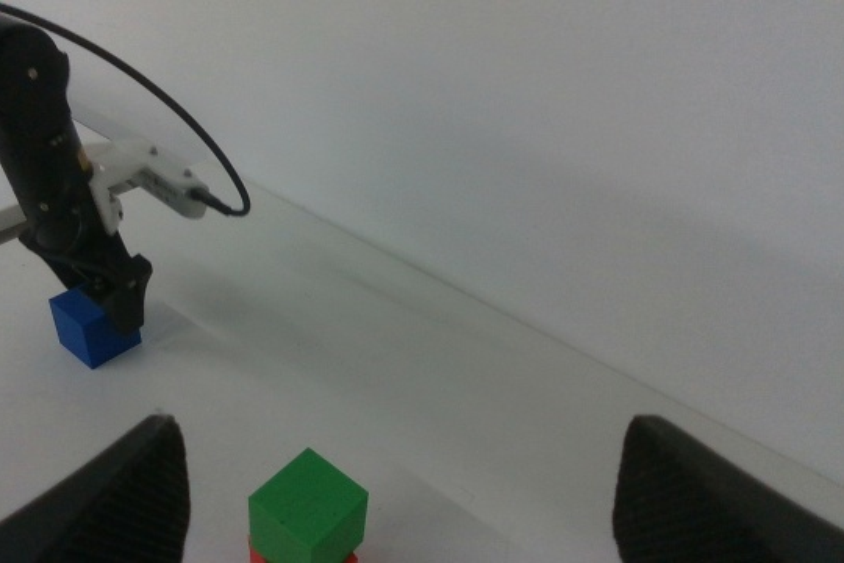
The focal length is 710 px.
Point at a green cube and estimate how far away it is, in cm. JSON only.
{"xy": [308, 504], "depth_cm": 40.2}
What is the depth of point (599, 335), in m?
0.636
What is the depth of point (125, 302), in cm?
58.3
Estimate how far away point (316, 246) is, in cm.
75.6
